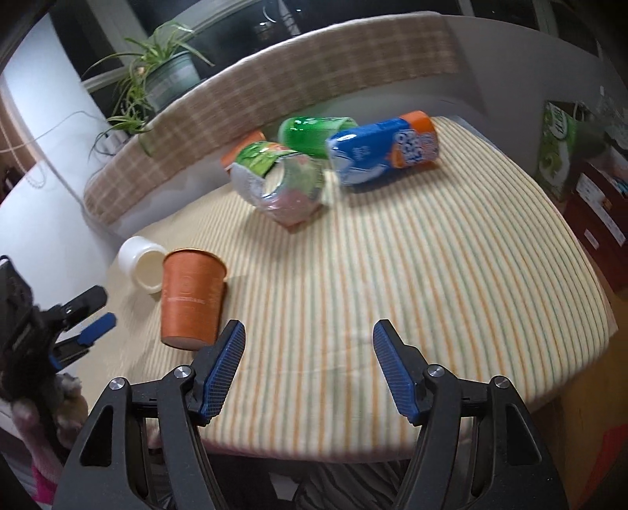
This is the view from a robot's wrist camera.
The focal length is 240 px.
Relative to the camera, the surface at (329, 291) sits at a depth of 0.207 m.
Seen from the camera, the surface at (290, 62) lies at a depth of 0.294 m.
The surface at (229, 317) has a depth from the camera of 0.229 m.
